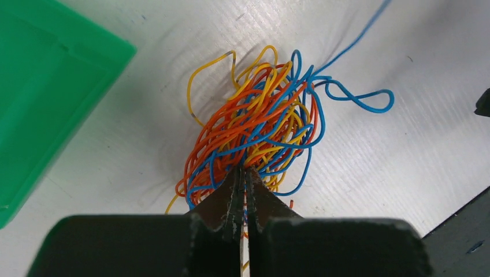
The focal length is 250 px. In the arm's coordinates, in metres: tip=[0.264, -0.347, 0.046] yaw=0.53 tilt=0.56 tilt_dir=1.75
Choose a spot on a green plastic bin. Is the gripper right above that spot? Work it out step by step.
Green plastic bin: pixel (65, 59)
Going straight down, the gripper lands at: (236, 155)
Offset right in the image ~ -0.072 m
Offset up in the image ~ 0.067 m
Image right, in the arm's axes = (cos(yaw), sin(yaw)) = (cos(0.53), sin(0.53)) = (0.863, 0.506)
Image up, in the arm's axes = (-sin(yaw), cos(yaw)) = (-0.506, 0.863)
Move = offset right * image right + offset up * image up = -0.072 * (0.863, 0.506) + 0.067 * (-0.506, 0.863) = (-0.096, 0.021) m
New position = tip + move = (0.264, -0.347) + (-0.096, 0.021) = (0.168, -0.326) m
Length of the move = sqrt((-0.096)**2 + 0.021**2) = 0.098 m
Lined up (within 0.02 m)? 0.098 >= 0.02, so no
